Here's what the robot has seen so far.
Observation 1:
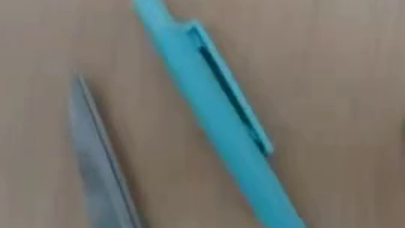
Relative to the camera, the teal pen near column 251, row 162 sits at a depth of 5 inches.
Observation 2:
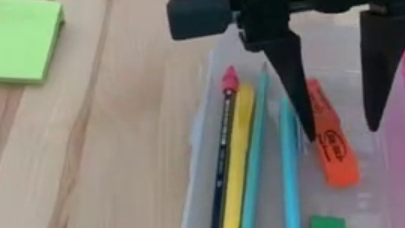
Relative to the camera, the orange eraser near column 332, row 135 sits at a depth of 12 inches.
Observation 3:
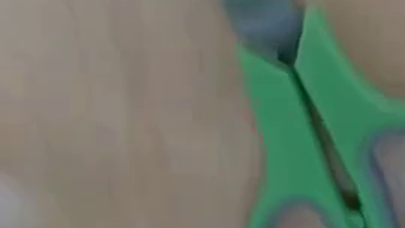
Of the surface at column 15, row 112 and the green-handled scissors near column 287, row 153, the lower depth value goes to the green-handled scissors near column 287, row 153.
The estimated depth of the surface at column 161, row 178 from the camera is 6 inches.
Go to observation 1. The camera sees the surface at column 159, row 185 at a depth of 5 inches.
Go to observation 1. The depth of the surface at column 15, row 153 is 6 inches.
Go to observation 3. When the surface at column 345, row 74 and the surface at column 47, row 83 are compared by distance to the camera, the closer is the surface at column 345, row 74.
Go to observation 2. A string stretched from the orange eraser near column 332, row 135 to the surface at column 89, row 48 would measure 8 inches.
